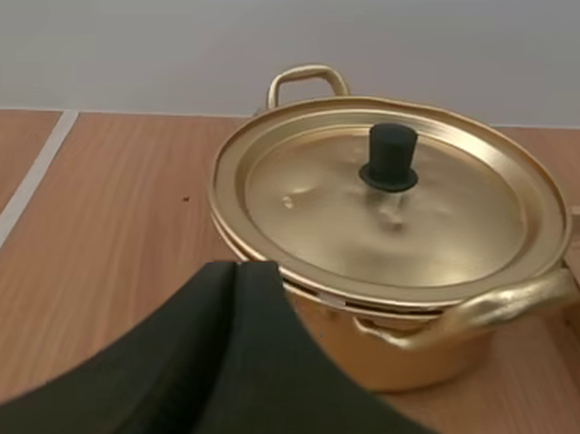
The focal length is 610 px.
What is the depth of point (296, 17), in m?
0.457
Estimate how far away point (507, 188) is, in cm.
30.1
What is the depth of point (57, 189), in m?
0.395
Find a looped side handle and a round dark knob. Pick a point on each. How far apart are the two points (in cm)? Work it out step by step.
Looped side handle: pixel (307, 71), depth ≈ 36.5 cm
Round dark knob: pixel (386, 172), depth ≈ 27.9 cm
Offset in the image plane ≈ 6.6 cm
Depth offset = 36.5 - 27.9 = 8.6 cm
Total distance = sqrt(offset in the image plane^2 + depth offset^2) = sqrt(6.6^2 + 8.6^2) = 10.8 cm
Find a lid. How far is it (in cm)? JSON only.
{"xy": [383, 203], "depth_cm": 27.1}
